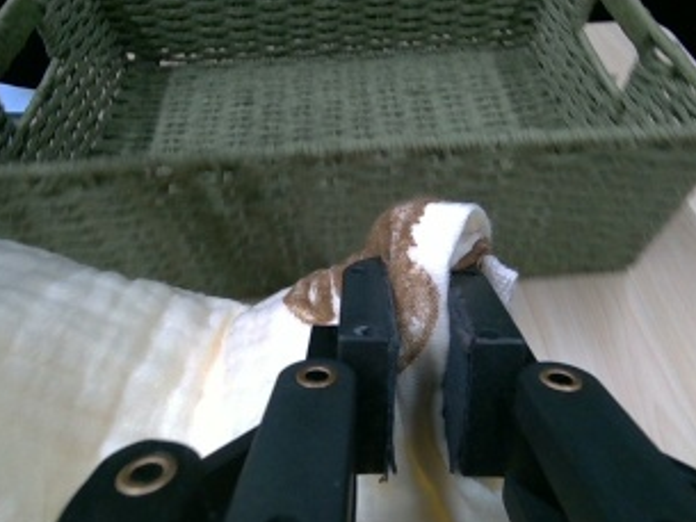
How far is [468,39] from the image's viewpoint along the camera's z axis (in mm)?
458

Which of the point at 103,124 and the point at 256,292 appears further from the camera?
the point at 103,124

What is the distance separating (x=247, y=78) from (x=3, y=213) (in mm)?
268

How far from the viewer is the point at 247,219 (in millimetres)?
248

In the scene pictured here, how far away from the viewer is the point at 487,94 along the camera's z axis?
16.78 inches

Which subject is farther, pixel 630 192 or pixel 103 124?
pixel 103 124

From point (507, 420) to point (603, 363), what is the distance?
241 mm

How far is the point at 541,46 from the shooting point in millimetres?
432

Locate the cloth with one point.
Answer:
(423, 254)

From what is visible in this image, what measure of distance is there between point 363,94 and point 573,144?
0.24 metres

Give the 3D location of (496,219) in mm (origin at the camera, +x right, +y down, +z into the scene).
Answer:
(79, -22, 262)

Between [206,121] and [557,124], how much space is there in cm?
28.9

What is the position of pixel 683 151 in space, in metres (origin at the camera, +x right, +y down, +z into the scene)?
(0.158, -0.052, 0.228)

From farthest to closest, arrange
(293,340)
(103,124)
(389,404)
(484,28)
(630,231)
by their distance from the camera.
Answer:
(484,28) > (103,124) > (630,231) > (293,340) > (389,404)

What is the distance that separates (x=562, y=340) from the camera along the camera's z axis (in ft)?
0.94

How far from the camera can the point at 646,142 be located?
22.2 centimetres

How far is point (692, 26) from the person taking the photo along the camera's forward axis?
123.8cm

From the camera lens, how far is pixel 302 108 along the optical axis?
0.42 m
